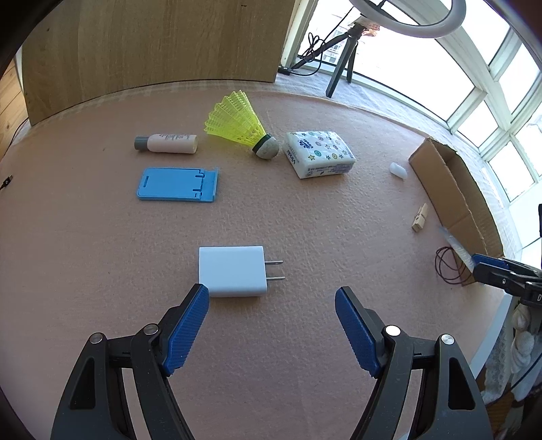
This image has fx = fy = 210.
From the viewpoint of this photo, pixel column 242, row 192 is 19.5 cm away.
The segment joining the tissue pack at pixel column 318, row 154 and the white cap at pixel column 397, row 171 has a length of 15.9 cm.
In this image, the depth of the yellow shuttlecock at pixel column 237, row 122 is roughly 18.9 cm.
Of the white plug charger at pixel column 232, row 271 and the clothespin at pixel column 419, row 218, nearest the camera position is the white plug charger.
The image puts the small bottle at pixel column 166, row 144 at a depth of 18.2 cm.
Comparing pixel column 139, row 201 and the white cap at pixel column 397, row 171, the smaller distance from the camera belongs to pixel column 139, row 201.
The camera's distance to the blue phone stand at pixel column 176, row 184 comes out to 17.6 cm.
The distance from the camera to the tissue pack at pixel column 318, row 154 exceeds that to pixel column 229, row 404 by 9.1 cm.
